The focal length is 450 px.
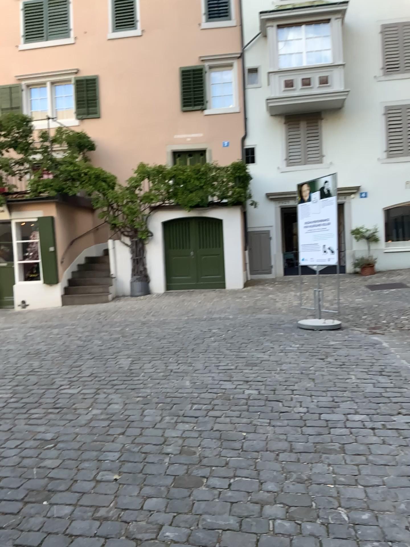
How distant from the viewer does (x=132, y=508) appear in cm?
233

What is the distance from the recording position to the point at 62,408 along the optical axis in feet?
12.5

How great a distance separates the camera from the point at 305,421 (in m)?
3.34

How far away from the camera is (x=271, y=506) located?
7.52 ft

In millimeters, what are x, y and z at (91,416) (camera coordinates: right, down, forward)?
(-883, 1172, 3574)

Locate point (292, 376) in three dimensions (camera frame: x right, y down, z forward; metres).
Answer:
(0.85, 1.05, 4.38)

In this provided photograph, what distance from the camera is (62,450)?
3.00 metres

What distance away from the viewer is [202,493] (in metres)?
2.44

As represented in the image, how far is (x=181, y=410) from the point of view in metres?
3.63

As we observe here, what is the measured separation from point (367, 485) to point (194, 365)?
2.66 metres

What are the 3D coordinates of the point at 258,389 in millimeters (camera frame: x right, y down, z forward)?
(486, 1085, 4066)

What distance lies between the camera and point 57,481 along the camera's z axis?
8.61 feet

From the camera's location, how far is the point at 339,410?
3.50 m

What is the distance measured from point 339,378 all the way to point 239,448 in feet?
5.50
